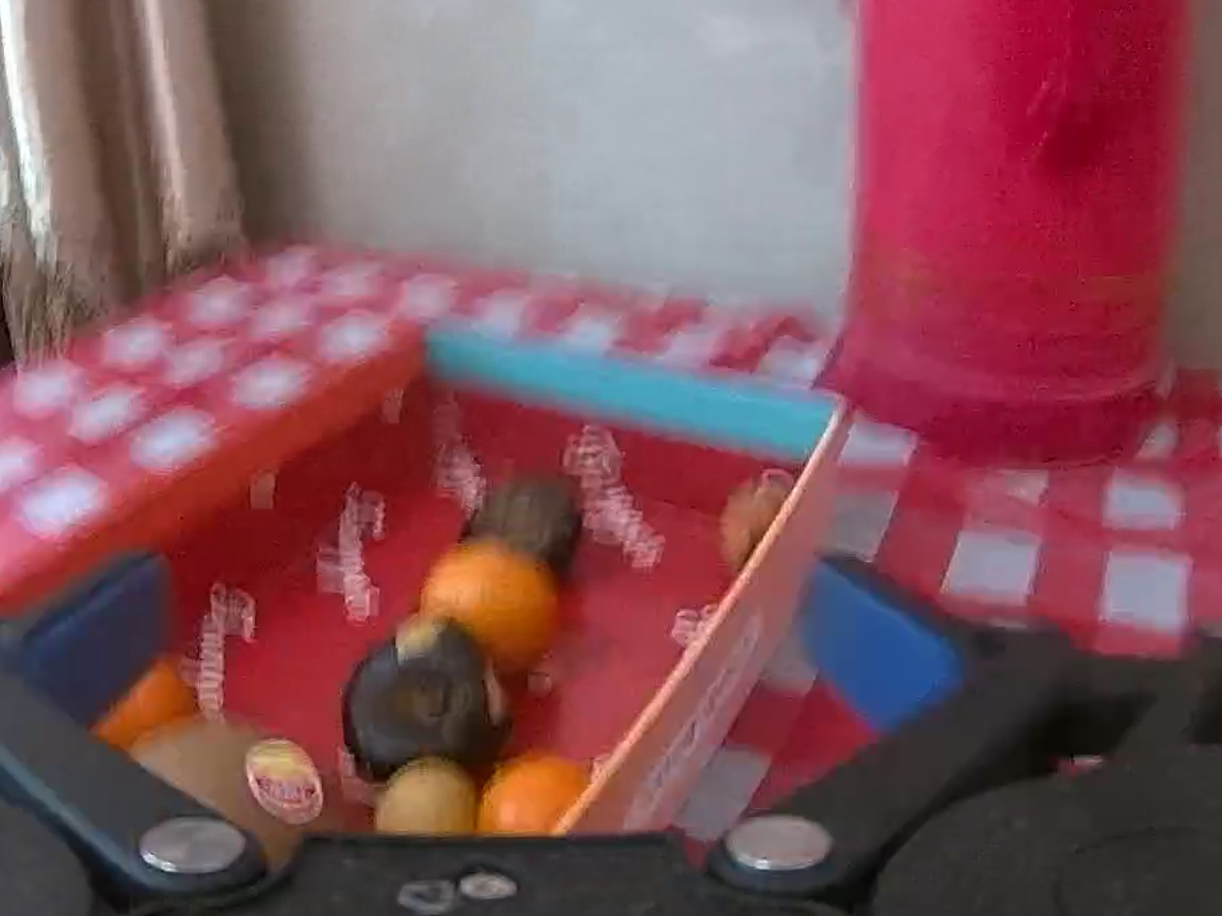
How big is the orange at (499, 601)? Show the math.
Actual size ≈ 3.9 cm
Endpoints: (441, 557), (551, 640)
Apparent size = √((551 - 441)² + (640 - 557)²) = 138 px
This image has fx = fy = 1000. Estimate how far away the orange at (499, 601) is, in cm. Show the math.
Distance from the camera = focal length · actual size / apparent size = 1000 · 3.9 / 138 = 28.3 cm
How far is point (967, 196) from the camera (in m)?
0.33
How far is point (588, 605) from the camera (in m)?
0.31
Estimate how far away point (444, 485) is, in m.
0.39
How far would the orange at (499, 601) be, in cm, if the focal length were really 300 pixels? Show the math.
Distance from the camera = focal length · actual size / apparent size = 300 · 3.9 / 138 = 8.5 cm
